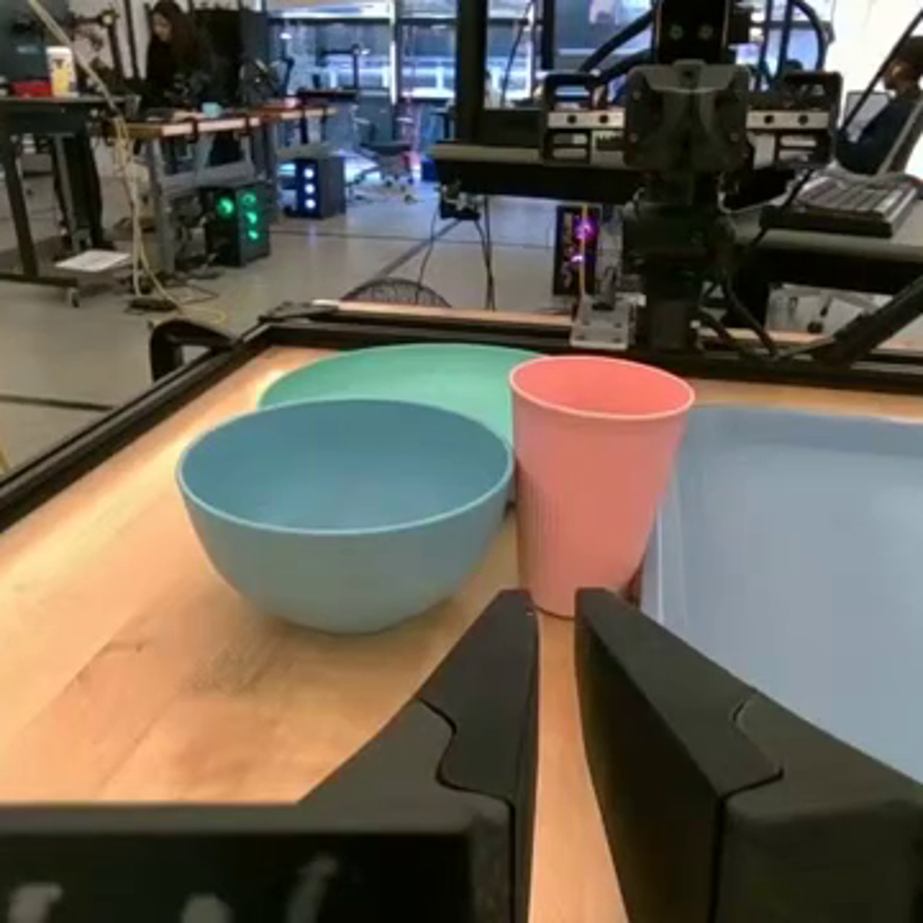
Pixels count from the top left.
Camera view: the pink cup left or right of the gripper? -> right
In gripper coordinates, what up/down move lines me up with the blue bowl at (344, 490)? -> down 10.6 centimeters
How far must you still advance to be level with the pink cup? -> around 23.3 centimeters
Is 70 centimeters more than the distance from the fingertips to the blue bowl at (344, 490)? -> yes
